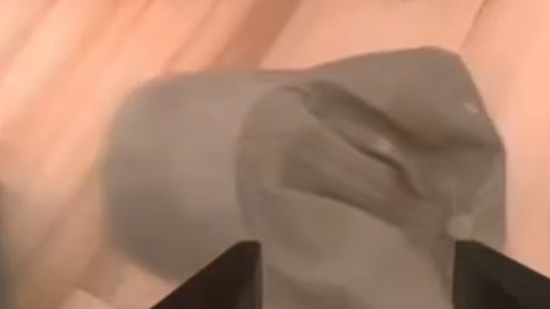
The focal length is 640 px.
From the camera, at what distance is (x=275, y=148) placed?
0.333 m

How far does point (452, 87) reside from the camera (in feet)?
1.196

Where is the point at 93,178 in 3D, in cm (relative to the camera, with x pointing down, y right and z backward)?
(1.4, -10.9, -38.9)

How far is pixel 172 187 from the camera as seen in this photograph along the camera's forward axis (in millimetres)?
343

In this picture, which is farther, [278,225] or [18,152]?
[18,152]

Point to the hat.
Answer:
[328, 187]

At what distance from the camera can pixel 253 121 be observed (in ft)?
1.137

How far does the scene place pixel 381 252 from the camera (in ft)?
1.045

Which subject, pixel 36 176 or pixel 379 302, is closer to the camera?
pixel 379 302

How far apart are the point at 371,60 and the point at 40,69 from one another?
0.700 ft

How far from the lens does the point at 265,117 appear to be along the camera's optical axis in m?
0.346

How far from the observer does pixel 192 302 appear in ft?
0.266

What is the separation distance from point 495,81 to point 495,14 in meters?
0.055

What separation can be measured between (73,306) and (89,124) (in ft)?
0.368

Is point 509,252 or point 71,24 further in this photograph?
point 71,24

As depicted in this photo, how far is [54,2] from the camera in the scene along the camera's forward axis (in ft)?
1.445

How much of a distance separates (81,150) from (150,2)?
0.380ft

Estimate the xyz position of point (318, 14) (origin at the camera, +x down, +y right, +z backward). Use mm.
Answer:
(-96, 30, -439)
